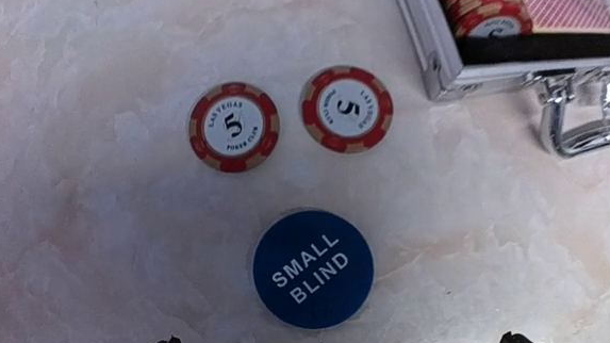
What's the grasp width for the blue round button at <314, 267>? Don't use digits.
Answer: Five centimetres
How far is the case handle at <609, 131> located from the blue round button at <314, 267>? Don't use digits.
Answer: Seventeen centimetres
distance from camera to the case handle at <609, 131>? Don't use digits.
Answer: Sixteen centimetres
